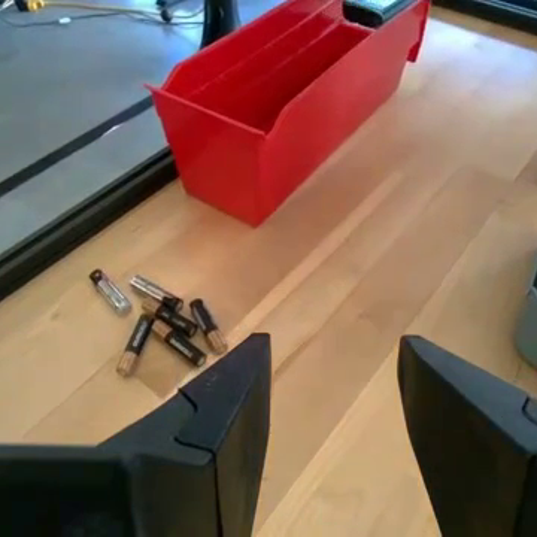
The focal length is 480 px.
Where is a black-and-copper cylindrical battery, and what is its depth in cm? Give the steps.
Position in the image: (143, 327)
Edges: (122, 375), (148, 315)
Apparent size = √((148 - 122)² + (375 - 315)²) = 65 px
True size ≈ 4.4 cm
Depth = focal length · true size / apparent size = 480 · 4.4 / 65 = 32.5 cm
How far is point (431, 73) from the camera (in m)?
0.55
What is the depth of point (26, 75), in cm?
222.2
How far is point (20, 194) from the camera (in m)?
1.71
